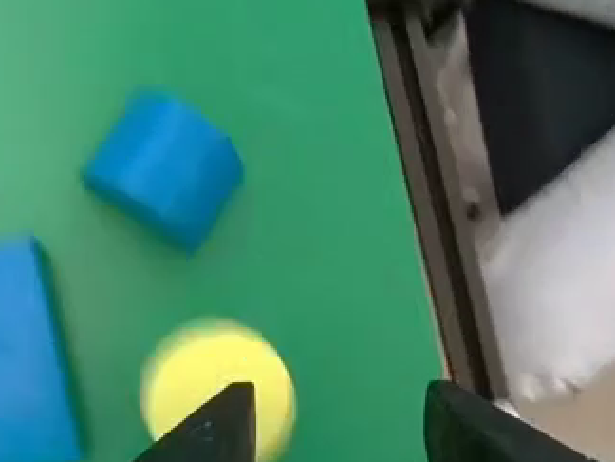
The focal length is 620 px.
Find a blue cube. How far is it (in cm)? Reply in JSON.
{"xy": [166, 170], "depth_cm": 15.7}
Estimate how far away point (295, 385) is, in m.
0.172
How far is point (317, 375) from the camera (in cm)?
17.3
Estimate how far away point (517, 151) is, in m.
0.561
